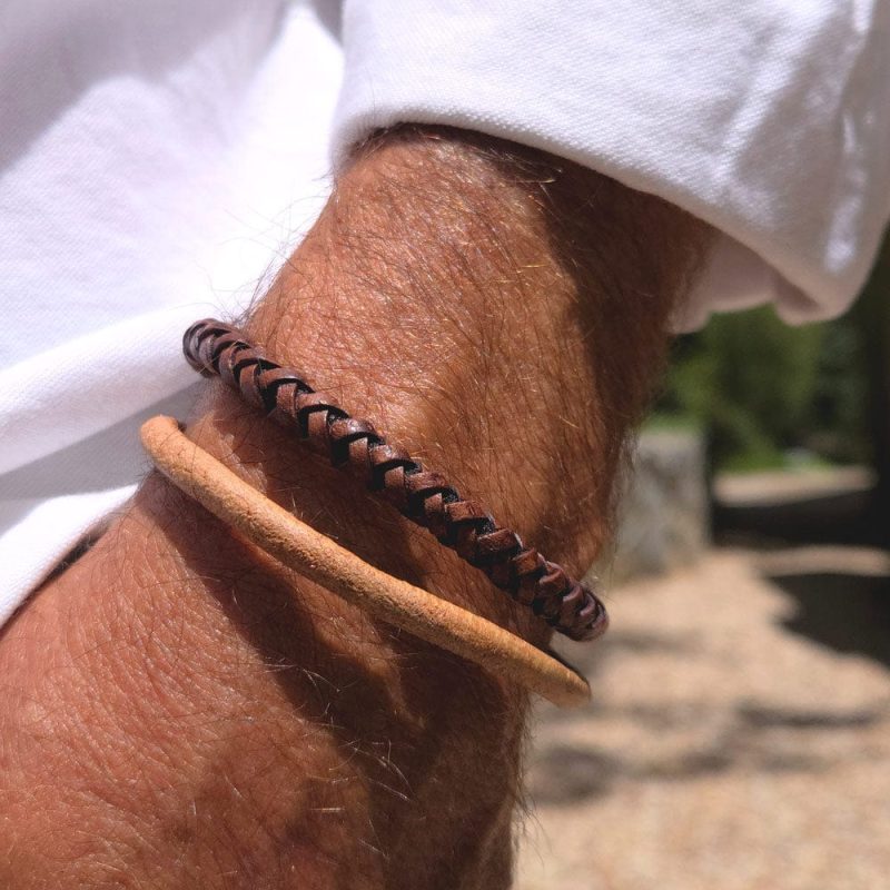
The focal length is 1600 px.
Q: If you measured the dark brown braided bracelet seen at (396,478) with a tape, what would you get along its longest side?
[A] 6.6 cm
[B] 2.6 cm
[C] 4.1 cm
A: A
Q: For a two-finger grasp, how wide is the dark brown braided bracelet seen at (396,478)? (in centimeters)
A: 0.6 cm
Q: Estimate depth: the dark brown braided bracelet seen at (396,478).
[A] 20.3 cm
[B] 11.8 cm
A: A
